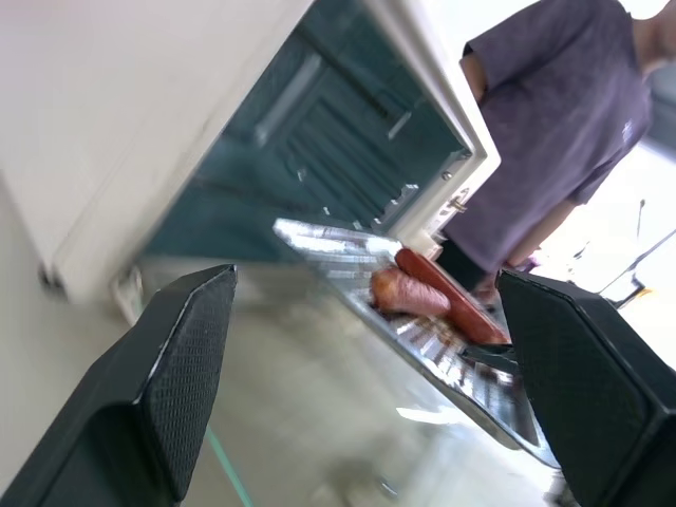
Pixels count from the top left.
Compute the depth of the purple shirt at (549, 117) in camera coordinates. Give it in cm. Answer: 92.1 centimeters
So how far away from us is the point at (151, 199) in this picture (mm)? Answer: 168 millimeters
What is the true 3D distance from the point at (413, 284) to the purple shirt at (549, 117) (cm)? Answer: 79.2 centimeters
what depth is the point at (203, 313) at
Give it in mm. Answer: 79 millimeters
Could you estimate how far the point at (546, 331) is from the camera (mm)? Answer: 81 millimeters
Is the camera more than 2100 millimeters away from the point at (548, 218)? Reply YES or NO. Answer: NO
